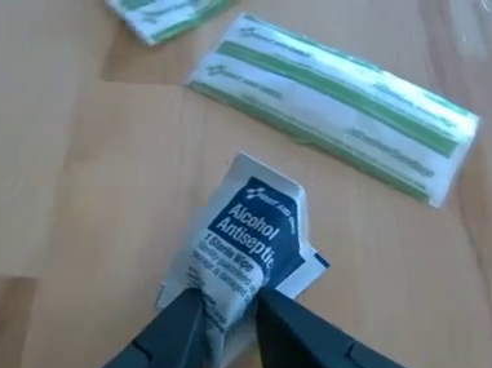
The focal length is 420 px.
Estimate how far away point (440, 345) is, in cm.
10.2
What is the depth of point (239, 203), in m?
0.097
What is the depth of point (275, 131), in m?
0.121
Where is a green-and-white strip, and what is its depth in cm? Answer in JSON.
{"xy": [346, 107], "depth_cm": 12.5}
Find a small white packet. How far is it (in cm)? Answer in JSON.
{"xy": [246, 252], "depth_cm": 9.4}
